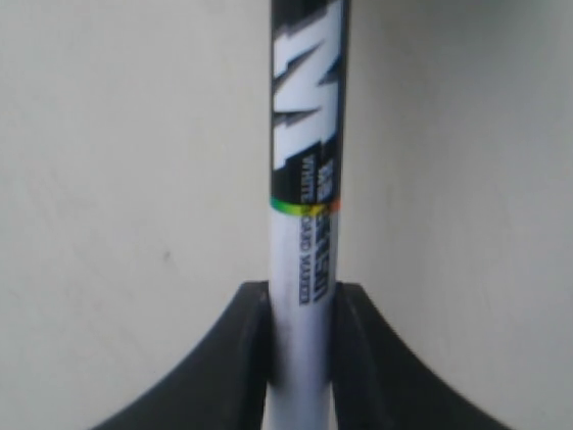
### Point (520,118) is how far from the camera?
5.3 in, roughly.

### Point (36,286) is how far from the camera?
6.7 in, roughly.

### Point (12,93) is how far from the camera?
5.8 in, roughly.

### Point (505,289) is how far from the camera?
6.0 in, roughly.

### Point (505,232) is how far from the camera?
5.8 in, roughly.

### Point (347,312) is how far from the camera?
4.0 in, roughly.

